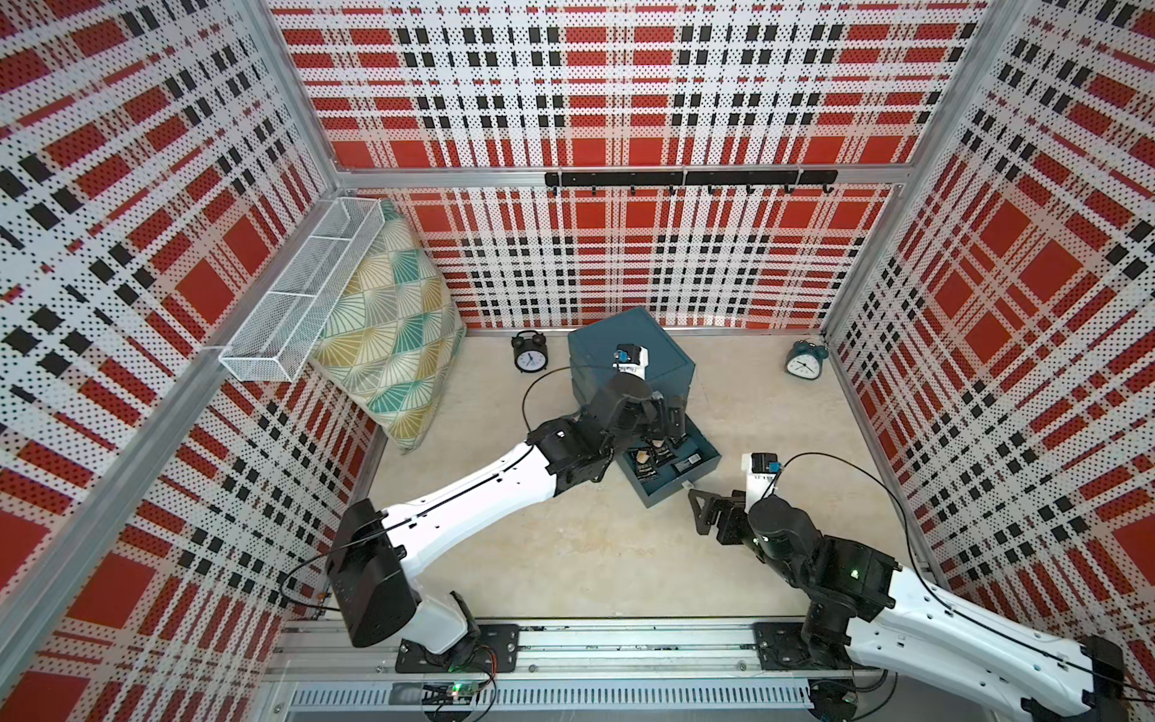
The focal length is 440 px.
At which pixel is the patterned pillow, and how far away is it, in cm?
(389, 341), 86.9 cm
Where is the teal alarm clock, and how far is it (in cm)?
(806, 358), 109.2 cm
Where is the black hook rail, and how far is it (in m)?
(750, 178), 0.903 m
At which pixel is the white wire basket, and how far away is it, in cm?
(281, 333), 70.8 cm
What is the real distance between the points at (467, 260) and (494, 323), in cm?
22.8
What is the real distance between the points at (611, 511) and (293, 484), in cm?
60.0
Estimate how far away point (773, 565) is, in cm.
59.8
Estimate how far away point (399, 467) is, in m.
0.965
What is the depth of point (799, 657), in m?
0.735
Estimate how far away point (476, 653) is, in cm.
74.2
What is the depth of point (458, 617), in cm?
62.7
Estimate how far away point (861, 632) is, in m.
0.623
